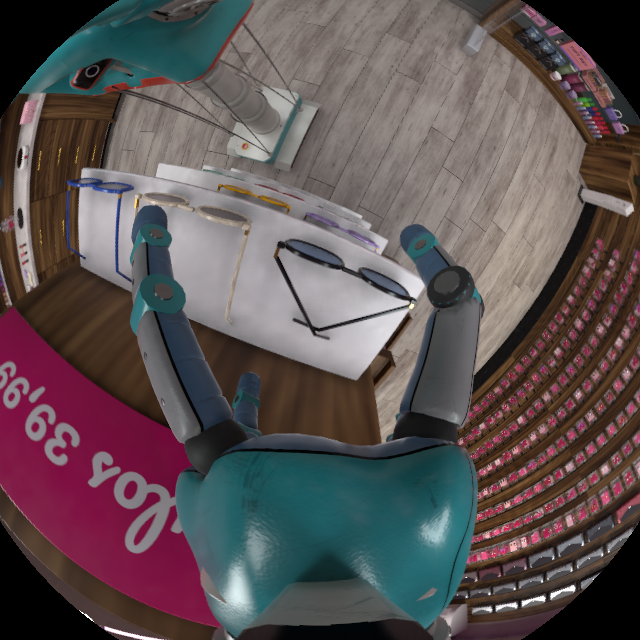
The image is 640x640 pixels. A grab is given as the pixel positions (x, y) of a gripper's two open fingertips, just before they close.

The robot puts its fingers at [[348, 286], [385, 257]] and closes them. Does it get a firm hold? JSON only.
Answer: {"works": true}

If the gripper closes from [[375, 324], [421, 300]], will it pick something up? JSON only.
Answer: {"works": false, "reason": "slips"}

